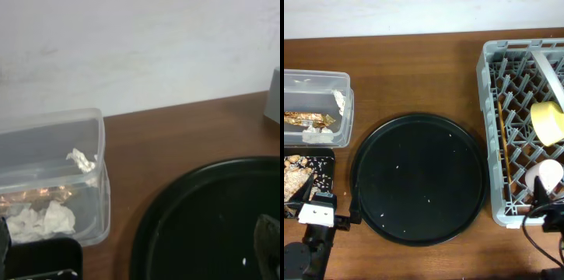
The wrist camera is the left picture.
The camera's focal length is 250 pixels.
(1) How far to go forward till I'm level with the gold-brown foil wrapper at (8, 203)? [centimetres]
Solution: roughly 19.0 centimetres
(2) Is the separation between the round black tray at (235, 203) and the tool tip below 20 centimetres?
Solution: nope
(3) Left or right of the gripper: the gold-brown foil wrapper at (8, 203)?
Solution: left
